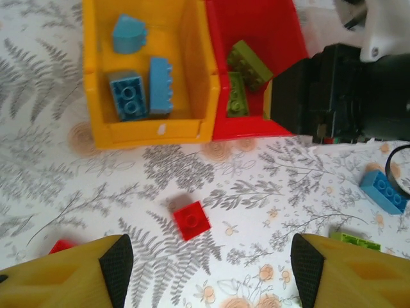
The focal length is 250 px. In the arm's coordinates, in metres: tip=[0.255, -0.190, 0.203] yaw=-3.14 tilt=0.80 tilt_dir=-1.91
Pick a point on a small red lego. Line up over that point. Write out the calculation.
Small red lego: at (191, 220)
Where the gripper would land: (154, 236)
Offset right in the picture ≈ 0.035 m
Offset up in the picture ≈ 0.016 m
Picture right, in the arm's axes = (cos(yaw), sin(yaw)) = (cos(-3.14), sin(-3.14)) = (-1.000, -0.002)
Picture up, in the arm's axes = (-sin(yaw), cos(yaw)) = (0.002, -1.000)
Move = offset right × picture right + offset up × picture up = 0.035 × (-1.000, -0.002) + 0.016 × (0.002, -1.000) = (-0.035, -0.016) m
Goal = tip + move = (0.255, -0.190) + (-0.035, -0.016) = (0.220, -0.206) m
Distance to move = √((-0.035)² + (-0.016)²) = 0.038 m
Lined up to begin with (within 0.02 m)? 0.038 ≥ 0.02, so no
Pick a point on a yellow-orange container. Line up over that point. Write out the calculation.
Yellow-orange container: at (96, 77)
Where the gripper would land: (154, 236)
Offset right in the picture ≈ -0.064 m
Offset up in the picture ≈ 0.132 m
Picture right, in the arm's axes = (cos(yaw), sin(yaw)) = (cos(-3.14), sin(-3.14)) = (-1.000, -0.002)
Picture up, in the arm's axes = (-sin(yaw), cos(yaw)) = (0.002, -1.000)
Move = offset right × picture right + offset up × picture up = -0.064 × (-1.000, -0.002) + 0.132 × (0.002, -1.000) = (0.064, -0.132) m
Goal = tip + move = (0.255, -0.190) + (0.064, -0.132) = (0.319, -0.322) m
Distance to move = √(0.064² + (-0.132)²) = 0.147 m
Lined up to begin with (within 0.02 m)? 0.147 ≥ 0.02, so no
